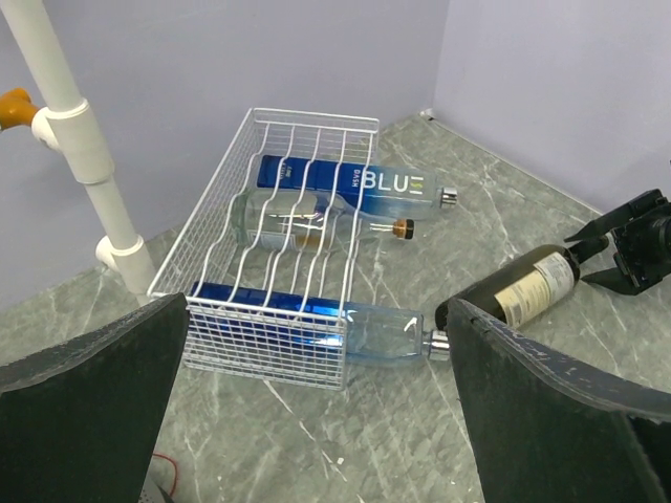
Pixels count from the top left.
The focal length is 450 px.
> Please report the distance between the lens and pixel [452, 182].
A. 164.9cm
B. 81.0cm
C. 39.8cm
B.
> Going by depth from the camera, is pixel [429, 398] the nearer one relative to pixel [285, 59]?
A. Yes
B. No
A.
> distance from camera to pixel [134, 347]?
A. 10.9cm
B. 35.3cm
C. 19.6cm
A.
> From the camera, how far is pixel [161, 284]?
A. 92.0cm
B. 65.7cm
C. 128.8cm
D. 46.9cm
D.
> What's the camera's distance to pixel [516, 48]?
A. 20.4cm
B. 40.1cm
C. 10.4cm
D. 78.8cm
D.
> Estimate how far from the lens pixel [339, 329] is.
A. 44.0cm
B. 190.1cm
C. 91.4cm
A.
